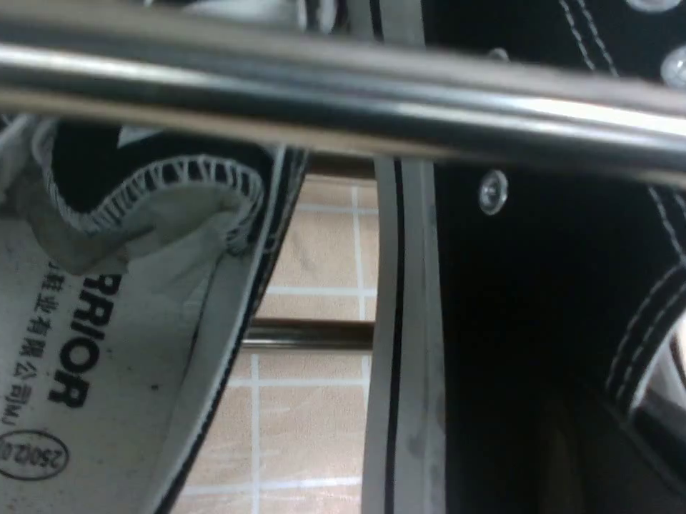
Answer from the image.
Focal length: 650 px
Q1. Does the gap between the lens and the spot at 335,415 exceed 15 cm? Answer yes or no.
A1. Yes.

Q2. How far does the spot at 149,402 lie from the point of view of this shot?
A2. 15.7 cm.

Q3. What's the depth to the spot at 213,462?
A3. 25.0 cm.

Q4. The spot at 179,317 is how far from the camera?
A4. 15.9 cm.

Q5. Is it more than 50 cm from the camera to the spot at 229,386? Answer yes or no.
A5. No.

